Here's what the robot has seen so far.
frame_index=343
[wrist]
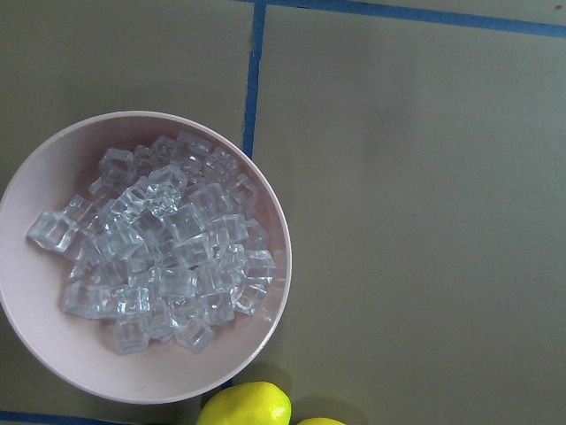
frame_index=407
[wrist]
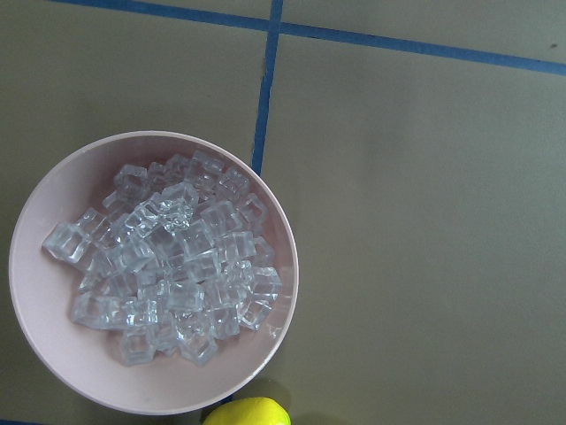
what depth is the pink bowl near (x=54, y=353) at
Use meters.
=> 0.296m, roughly.
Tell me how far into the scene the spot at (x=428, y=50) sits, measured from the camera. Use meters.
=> Maybe 0.376m.
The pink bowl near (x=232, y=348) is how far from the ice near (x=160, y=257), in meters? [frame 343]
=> It comes to 0.090m.
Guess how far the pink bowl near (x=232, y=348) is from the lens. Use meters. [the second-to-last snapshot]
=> The pink bowl near (x=232, y=348) sits about 0.316m away.
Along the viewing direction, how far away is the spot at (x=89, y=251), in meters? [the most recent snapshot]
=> The depth is 0.331m.
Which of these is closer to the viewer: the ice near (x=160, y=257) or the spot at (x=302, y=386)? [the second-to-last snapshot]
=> Going with the ice near (x=160, y=257).
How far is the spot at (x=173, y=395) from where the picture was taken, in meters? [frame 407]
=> Somewhere near 0.309m.
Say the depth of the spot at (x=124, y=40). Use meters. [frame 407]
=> Maybe 0.368m.
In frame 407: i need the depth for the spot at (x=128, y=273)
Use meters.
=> Around 0.325m.
